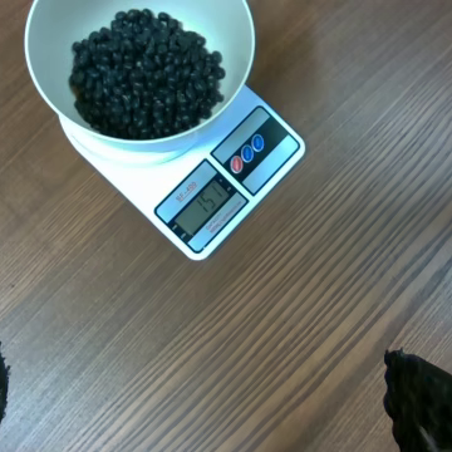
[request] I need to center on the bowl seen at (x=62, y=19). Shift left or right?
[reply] left
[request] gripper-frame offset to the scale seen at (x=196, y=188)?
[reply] left: 0.7 cm; down: 5.7 cm; forward: 26.8 cm
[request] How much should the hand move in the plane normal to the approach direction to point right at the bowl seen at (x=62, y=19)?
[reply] left: 11.3 cm; up: 7.8 cm
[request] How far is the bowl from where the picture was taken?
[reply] 32.1 cm
